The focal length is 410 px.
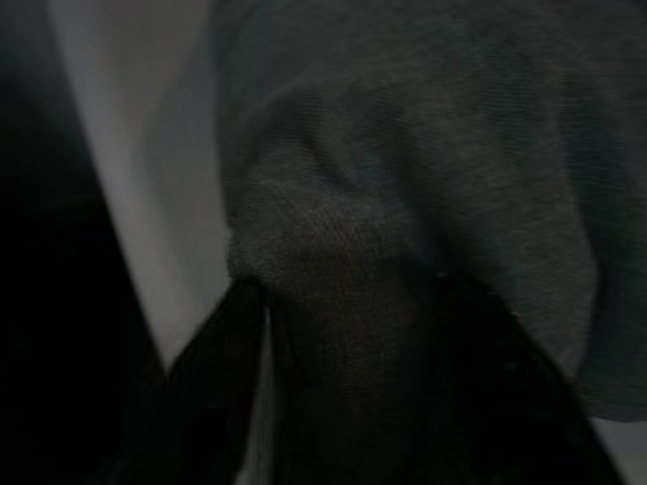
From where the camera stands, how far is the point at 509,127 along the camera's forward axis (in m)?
0.094

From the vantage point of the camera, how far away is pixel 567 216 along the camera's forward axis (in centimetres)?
9.6

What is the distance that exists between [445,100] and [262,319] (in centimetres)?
6.5

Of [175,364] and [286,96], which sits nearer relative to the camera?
[175,364]

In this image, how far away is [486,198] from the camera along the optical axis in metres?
0.090

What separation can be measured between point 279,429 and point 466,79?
0.311 ft

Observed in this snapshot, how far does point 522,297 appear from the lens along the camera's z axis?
3.83 inches

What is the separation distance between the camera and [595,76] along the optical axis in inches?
4.15

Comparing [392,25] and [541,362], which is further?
[392,25]

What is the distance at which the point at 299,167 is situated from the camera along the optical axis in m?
0.099

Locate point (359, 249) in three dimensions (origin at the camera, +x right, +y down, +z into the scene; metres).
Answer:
(0.007, 0.002, 0.093)

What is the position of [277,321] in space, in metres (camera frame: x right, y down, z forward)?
(-0.012, 0.019, 0.097)

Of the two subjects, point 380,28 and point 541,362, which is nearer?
point 541,362

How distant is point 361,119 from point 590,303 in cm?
7.4

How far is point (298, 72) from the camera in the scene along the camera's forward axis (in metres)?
0.109

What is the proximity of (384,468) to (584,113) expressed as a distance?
0.101m

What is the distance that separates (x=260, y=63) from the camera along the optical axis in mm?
123

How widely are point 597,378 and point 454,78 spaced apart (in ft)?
0.296

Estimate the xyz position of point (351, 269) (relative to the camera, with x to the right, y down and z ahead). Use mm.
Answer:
(5, 6, 93)

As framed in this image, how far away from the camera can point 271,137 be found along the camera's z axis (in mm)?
106

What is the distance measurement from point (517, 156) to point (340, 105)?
43mm
